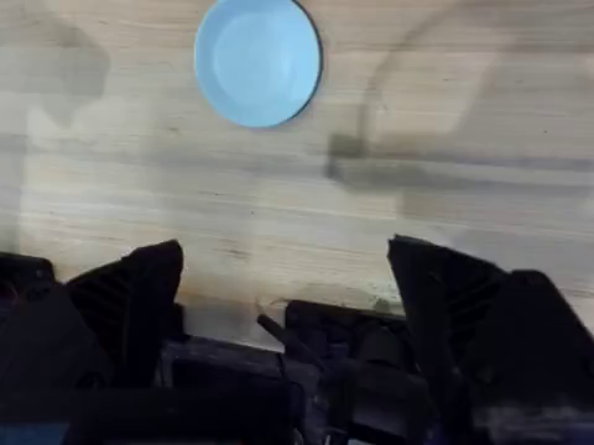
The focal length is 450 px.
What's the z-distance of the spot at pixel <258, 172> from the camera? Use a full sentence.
The spot at pixel <258, 172> lies at roughly 43.1 cm from the camera.
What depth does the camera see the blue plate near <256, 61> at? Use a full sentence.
The camera is separated from the blue plate near <256, 61> by 39.0 cm.
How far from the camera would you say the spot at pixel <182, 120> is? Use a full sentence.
The distance from the camera to the spot at pixel <182, 120> is 43.3 cm.
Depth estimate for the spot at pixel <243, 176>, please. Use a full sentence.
The spot at pixel <243, 176> appears at a camera distance of 43.7 cm.
